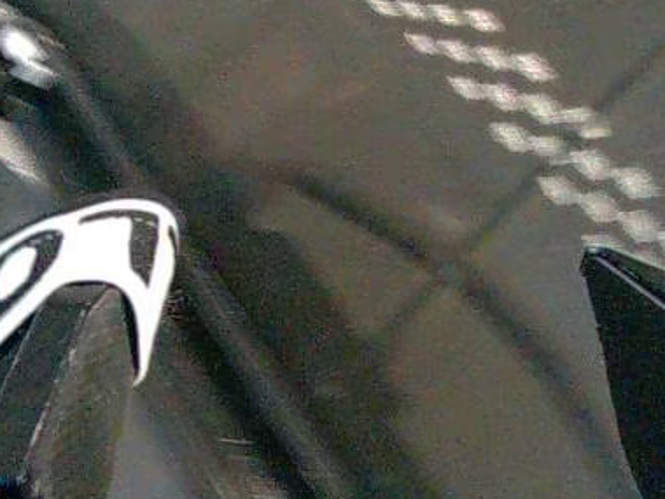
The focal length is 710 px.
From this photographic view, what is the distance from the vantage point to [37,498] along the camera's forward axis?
0.224 feet

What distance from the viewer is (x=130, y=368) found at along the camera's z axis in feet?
0.34

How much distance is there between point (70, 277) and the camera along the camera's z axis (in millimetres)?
94

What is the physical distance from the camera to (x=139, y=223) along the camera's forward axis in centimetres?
10.7

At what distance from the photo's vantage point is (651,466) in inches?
3.71

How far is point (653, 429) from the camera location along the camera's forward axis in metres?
0.09

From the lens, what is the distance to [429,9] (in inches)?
10.20

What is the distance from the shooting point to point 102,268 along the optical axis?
97 mm
